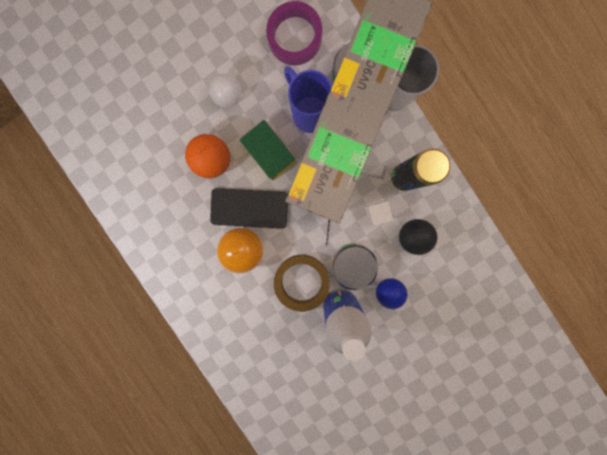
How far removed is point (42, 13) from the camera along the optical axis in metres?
0.567

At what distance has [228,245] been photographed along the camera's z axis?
503 mm

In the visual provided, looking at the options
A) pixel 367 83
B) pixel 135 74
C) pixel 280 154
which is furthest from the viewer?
pixel 135 74

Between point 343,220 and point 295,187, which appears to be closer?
point 295,187

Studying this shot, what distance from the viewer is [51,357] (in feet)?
4.296

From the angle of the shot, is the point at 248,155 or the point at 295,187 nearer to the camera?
the point at 295,187

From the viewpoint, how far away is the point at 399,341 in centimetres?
57.7

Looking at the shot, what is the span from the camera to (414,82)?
51.6 cm

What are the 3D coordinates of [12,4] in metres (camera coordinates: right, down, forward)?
(-0.561, -0.431, 0.568)

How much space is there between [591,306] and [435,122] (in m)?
1.001

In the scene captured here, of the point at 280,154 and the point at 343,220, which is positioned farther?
the point at 343,220

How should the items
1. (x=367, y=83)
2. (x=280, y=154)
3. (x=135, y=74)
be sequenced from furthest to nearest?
(x=135, y=74) → (x=280, y=154) → (x=367, y=83)

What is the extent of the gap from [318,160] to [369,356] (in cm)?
46.9

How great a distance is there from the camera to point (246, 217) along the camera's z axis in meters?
0.566

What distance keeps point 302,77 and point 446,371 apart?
602mm

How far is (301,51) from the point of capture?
53.2 centimetres

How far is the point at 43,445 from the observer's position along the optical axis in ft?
4.370

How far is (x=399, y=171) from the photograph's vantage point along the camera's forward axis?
0.502 metres

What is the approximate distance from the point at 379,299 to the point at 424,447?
0.331 m

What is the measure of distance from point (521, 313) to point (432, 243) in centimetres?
24.8

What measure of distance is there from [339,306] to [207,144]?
34.8 centimetres

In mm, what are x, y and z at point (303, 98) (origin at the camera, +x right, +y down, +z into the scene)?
(-1, -243, 552)

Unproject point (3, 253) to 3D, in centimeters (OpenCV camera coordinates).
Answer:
(-131.8, 11.4, 129.2)
